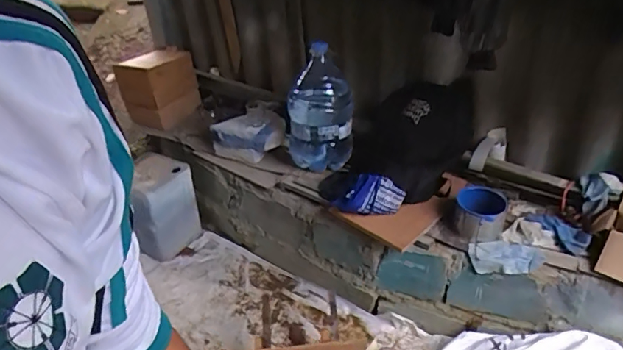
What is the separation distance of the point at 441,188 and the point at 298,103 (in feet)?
1.90

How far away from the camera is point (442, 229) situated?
5.085 feet

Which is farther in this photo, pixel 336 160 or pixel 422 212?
pixel 336 160

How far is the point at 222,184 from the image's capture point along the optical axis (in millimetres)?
1955

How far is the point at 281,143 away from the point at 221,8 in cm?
65.3

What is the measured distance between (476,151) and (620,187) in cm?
45.4

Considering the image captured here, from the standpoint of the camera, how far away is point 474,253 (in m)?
1.48

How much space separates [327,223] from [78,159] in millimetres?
1460

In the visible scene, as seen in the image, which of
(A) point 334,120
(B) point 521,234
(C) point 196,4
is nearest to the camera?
(B) point 521,234

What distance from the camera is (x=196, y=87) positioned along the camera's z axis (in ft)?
7.41

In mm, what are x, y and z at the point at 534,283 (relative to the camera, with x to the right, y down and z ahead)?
(666, 324, 1439)

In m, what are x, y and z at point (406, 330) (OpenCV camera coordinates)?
(0.327, 0.538, 1.669)

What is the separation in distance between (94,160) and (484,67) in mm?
1360

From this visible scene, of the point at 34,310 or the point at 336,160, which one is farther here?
the point at 336,160

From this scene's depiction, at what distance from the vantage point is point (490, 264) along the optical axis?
145.2 centimetres

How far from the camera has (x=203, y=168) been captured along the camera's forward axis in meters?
2.01

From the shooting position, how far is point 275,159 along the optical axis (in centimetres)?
190.3

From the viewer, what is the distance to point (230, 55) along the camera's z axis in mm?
2147

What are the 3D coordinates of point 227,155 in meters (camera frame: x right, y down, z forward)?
(-0.339, -0.078, 1.942)

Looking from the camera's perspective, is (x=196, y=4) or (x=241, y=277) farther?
(x=196, y=4)

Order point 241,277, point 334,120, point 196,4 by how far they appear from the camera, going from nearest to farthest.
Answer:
point 334,120 → point 241,277 → point 196,4

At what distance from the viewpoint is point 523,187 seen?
1.67 metres

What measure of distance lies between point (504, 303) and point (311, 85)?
0.95 m
